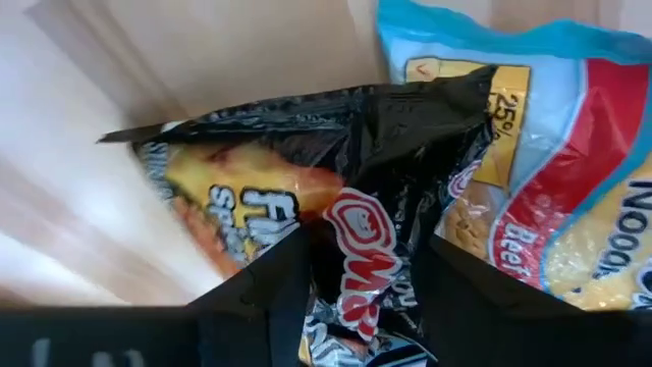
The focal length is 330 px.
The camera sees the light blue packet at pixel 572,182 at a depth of 9 cm.
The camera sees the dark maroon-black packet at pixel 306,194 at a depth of 9 cm.
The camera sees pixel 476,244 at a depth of 11 cm.
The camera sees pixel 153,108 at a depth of 12 cm.
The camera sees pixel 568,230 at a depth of 10 cm.
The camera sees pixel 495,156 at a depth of 10 cm.
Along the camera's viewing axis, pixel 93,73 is 11 cm out.
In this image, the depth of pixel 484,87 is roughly 9 cm.
